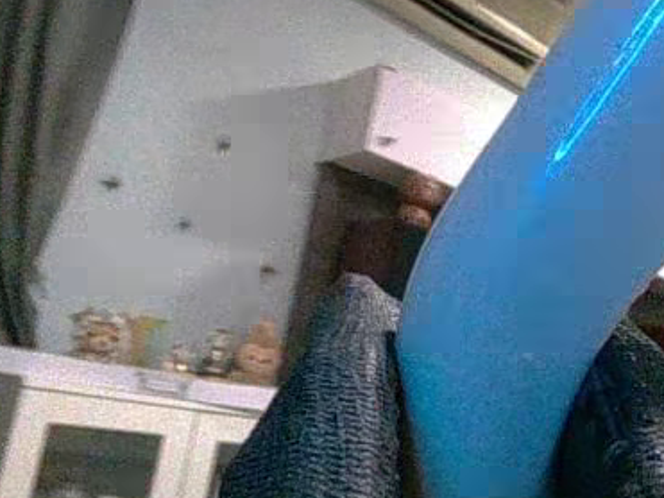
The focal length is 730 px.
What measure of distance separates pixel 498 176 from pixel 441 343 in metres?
0.018

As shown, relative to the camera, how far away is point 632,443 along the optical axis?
6.1cm

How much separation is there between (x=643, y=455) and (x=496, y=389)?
0.62 inches

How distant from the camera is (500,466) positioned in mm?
73

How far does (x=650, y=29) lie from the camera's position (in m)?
0.064

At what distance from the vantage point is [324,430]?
0.202 ft

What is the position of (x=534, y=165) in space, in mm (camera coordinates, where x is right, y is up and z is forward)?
(19, 8, 68)

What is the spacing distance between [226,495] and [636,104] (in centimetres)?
5.1

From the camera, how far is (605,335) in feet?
0.236

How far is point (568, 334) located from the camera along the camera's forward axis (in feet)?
0.228

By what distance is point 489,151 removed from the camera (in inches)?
3.04

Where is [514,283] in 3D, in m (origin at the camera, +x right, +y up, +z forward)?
(0.018, -0.003, 0.069)

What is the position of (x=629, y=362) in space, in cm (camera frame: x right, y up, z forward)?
(3.0, -1.1, 7.1)

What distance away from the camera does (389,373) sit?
0.242 feet

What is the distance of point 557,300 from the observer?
0.226ft
